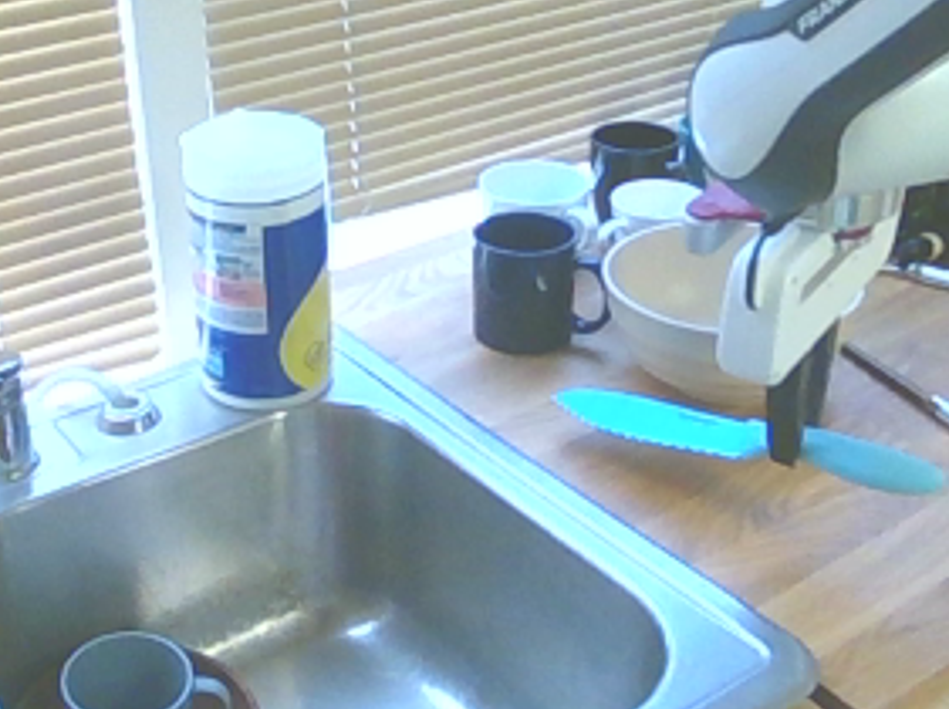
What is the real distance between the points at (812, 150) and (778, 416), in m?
0.283
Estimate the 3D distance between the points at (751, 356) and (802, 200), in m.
0.133
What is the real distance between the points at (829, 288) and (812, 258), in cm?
4.7
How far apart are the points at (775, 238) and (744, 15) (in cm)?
15.9
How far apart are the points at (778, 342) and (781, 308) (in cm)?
2.0
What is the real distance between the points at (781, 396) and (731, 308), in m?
0.117
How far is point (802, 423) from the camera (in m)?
0.822
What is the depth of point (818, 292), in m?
0.770
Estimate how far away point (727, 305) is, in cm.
73.8
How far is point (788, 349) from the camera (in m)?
0.750
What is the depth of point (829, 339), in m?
0.827
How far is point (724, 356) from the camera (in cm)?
74.7
